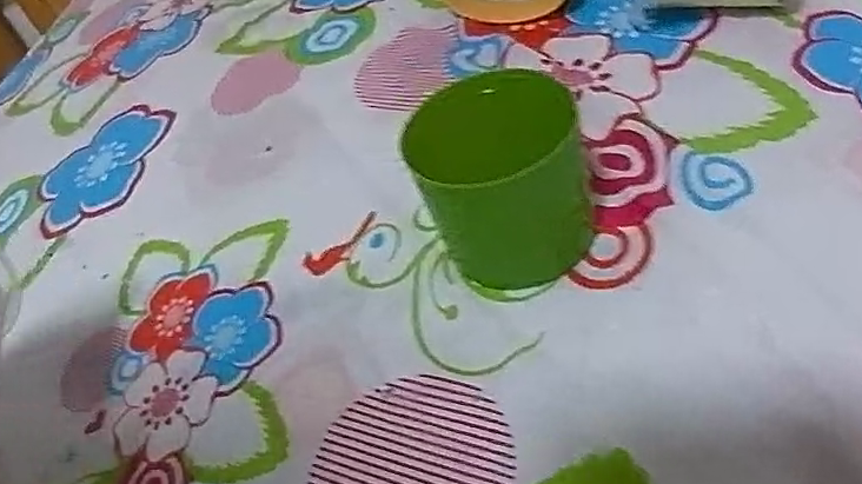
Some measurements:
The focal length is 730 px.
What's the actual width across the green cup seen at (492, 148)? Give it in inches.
1.8

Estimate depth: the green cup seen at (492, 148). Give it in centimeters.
22.4

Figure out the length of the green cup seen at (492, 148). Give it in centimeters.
6.7

